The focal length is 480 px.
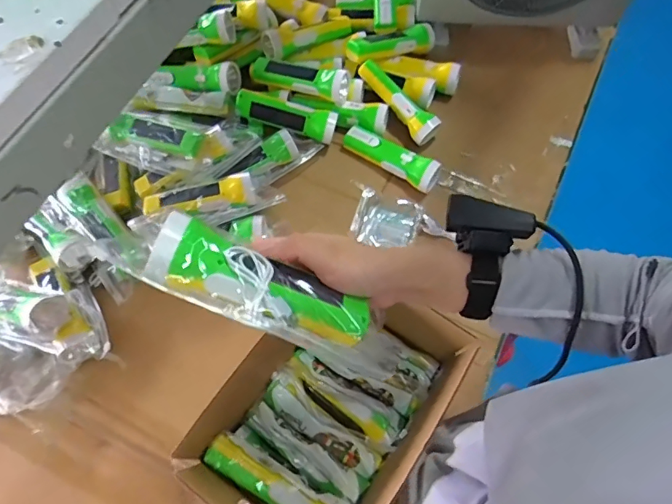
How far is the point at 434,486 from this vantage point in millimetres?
444

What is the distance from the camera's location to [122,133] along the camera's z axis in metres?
0.759

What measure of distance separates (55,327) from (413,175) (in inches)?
22.03

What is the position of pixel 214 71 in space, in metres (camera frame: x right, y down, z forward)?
(-0.204, -0.302, 0.808)

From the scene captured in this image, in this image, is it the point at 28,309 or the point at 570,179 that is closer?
the point at 28,309

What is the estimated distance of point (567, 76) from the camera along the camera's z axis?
2.928 ft

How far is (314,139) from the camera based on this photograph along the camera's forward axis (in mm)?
807

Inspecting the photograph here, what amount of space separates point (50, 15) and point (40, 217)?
0.578m

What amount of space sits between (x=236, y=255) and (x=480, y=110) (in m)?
0.655

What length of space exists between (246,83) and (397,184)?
335 millimetres

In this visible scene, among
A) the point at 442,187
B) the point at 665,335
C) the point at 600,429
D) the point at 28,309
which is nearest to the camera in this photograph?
the point at 600,429

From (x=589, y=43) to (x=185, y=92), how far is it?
2.415 ft

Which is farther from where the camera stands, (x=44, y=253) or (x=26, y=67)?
(x=44, y=253)

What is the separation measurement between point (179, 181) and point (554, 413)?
63.7cm

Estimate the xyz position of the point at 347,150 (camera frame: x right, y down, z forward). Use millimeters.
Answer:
(20, -174, 823)

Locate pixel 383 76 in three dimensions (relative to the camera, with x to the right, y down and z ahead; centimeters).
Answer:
(7.9, -28.9, 79.3)

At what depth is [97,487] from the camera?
61.5 centimetres

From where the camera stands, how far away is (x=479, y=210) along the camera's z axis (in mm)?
396

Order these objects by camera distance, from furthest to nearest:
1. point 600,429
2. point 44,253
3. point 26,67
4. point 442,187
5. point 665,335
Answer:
1. point 442,187
2. point 44,253
3. point 665,335
4. point 600,429
5. point 26,67

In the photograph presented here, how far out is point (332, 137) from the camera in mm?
809

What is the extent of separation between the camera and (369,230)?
0.777m

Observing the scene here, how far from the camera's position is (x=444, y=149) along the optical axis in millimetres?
894

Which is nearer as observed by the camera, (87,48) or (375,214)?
(87,48)
